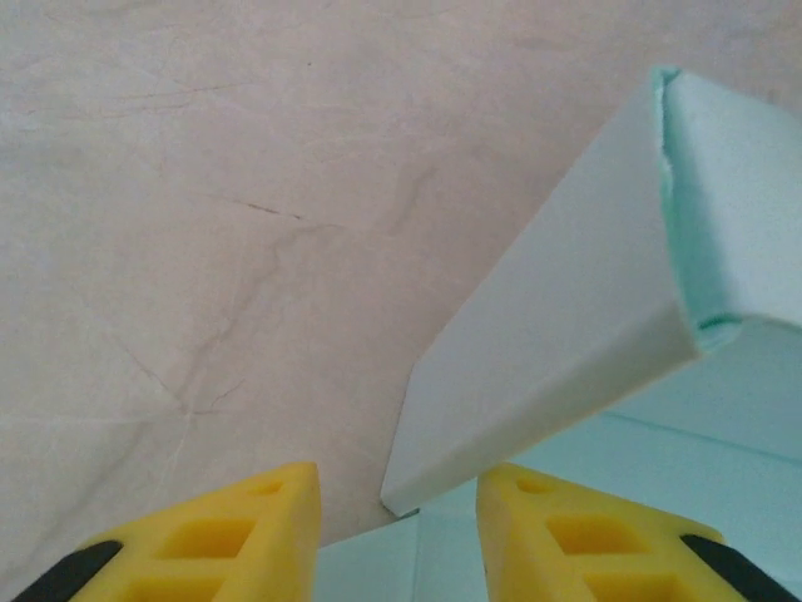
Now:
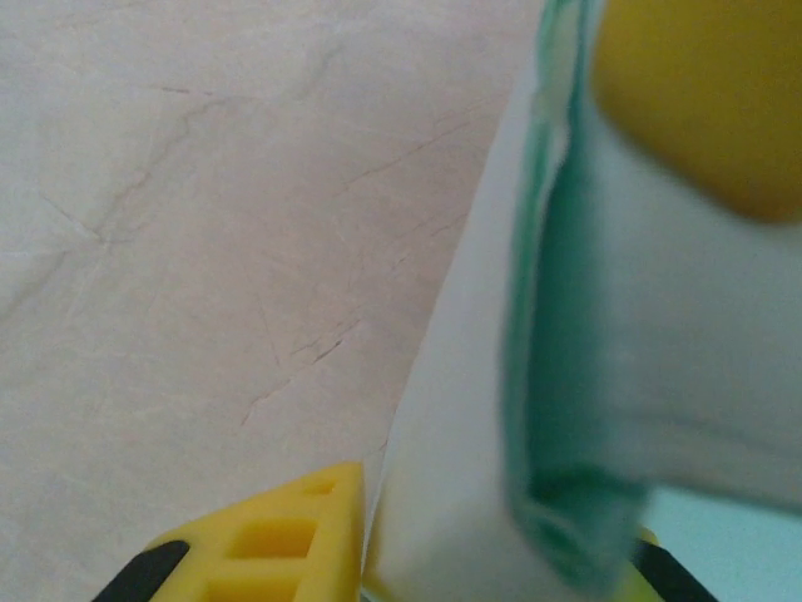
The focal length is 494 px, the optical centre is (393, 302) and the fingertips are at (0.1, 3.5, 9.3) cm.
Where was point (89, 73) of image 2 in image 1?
[171, 176]
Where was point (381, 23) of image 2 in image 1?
[471, 143]
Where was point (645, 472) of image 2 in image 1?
out of view
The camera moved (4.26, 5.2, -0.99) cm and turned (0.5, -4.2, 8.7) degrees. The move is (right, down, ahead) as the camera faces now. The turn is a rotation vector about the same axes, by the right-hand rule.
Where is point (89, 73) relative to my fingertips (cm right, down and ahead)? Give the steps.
Match in image 1: (171, 176)
Lens distortion: small
Corrected for the turn = (171, 176) rotated by (-0.5, 4.2, -8.7) degrees = (198, 216)
Disparity in y = 216 - 73 = 143 px
Pixels from centre = 216 - 302 = -86 px
Depth = (focal length × move down - pixels from centre × move ahead) / disparity = (494 × 5.2 - (-86) × (-0.99)) / 143 = (2568.8 - 85.14) / 143 = 2483.66 / 143 = 17.4 cm
Right of the camera ≈ -10.9 cm
Down from the camera ≈ -8.1 cm
Offset = (right, down, depth) - fingertips = (-10.9, -8.1, 17.4) - (0.1, 3.5, 9.3) = (-11.0, -11.6, 8.1) cm
Would closing now pinch that exact spot? no
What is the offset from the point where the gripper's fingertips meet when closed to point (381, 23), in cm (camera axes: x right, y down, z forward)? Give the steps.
Match in image 1: (471, 143)
Lens distortion: small
Corrected for the turn = (471, 143) rotated by (-0.5, 4.2, -8.7) degrees = (483, 133)
Disparity in y = 133 - 23 = 110 px
Pixels from centre = 133 - 302 = -169 px
Depth = (focal length × move down - pixels from centre × move ahead) / disparity = (494 × 5.2 - (-169) × (-0.99)) / 110 = (2568.8 - 167.31) / 110 = 2401.49 / 110 = 21.8 cm
Right of the camera ≈ -0.5 cm
Down from the camera ≈ -12.5 cm
Offset = (right, down, depth) - fingertips = (-0.5, -12.5, 21.8) - (0.1, 3.5, 9.3) = (-0.6, -16.0, 12.5) cm
Would closing now pinch that exact spot? no
